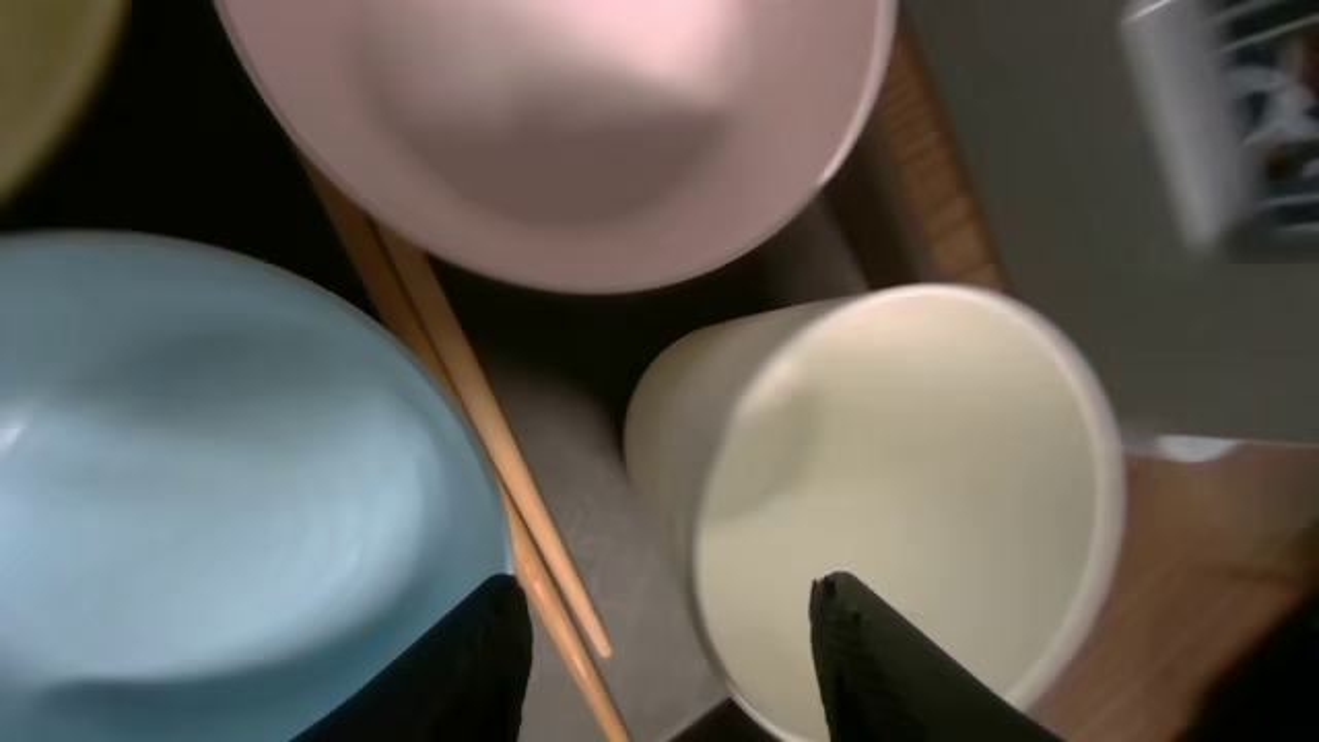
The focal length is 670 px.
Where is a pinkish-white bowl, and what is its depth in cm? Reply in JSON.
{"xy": [557, 122], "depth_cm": 16.0}
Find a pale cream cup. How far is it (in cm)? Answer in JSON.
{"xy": [907, 516], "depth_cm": 14.7}
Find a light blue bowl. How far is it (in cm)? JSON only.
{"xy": [207, 493], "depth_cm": 14.4}
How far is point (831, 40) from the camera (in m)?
0.134
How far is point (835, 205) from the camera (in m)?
0.184
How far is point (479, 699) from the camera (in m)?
0.078
